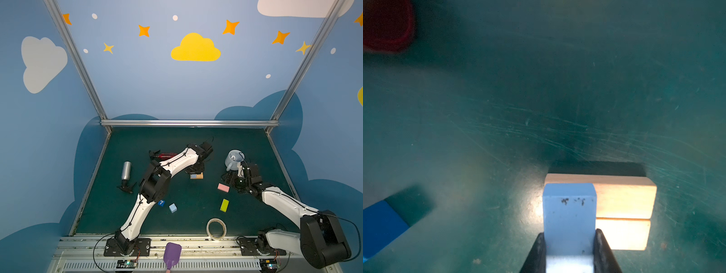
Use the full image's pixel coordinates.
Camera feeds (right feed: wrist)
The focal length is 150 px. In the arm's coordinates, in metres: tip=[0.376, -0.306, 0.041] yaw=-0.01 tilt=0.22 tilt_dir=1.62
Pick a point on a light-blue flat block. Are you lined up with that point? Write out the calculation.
Light-blue flat block: at (569, 213)
Where the gripper would land: (566, 238)
Gap right in the image ≈ 0.002 m
Gap up in the image ≈ 0.022 m
Image right, in the arm's axes = (cos(yaw), sin(yaw)) = (cos(-0.01), sin(-0.01)) = (1.000, -0.010)
Image up, in the arm's axes = (-sin(yaw), cos(yaw)) = (0.010, 1.000)
Move = gap right * image right + gap up * image up = 0.002 * (1.000, -0.010) + 0.022 * (0.010, 1.000) = (0.002, 0.022) m
Target = tip + move = (0.376, -0.306) + (0.002, 0.022) = (0.378, -0.284) m
Length of the move = sqrt(0.002^2 + 0.022^2) = 0.022 m
Lined up (within 0.02 m)? 0.022 >= 0.02, so no
